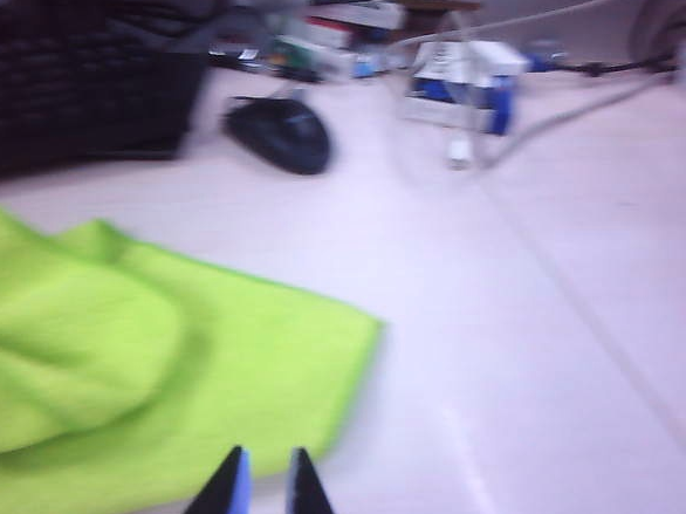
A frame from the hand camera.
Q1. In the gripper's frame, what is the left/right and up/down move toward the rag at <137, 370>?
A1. left: 7 centimeters / down: 8 centimeters

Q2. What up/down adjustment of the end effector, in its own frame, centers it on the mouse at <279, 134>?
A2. down: 4 centimeters

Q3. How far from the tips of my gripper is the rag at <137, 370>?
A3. 15 centimeters

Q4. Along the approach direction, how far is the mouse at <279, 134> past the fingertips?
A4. 32 centimeters

